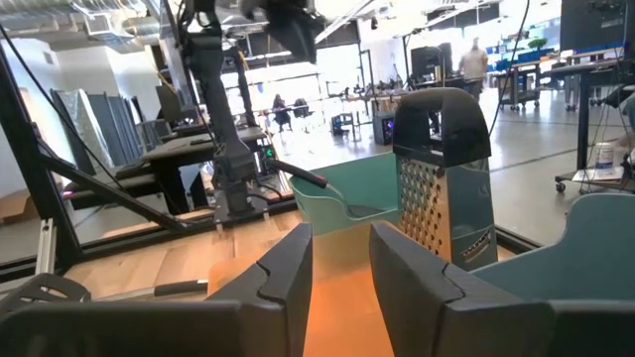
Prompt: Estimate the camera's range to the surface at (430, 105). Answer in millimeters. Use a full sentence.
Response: The distance from the camera to the surface at (430, 105) is 336 mm.

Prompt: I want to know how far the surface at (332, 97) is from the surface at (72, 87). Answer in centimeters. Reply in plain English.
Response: Straight-line distance, the surface at (332, 97) to the surface at (72, 87): 375.2 cm.

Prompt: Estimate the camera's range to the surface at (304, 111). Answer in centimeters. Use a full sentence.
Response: The surface at (304, 111) lies at roughly 508.2 cm from the camera.

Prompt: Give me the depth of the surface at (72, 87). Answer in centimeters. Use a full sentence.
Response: The surface at (72, 87) appears at a camera distance of 447.9 cm.

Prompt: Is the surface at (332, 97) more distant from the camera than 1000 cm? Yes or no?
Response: No.

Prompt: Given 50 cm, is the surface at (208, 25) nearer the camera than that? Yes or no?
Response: No.

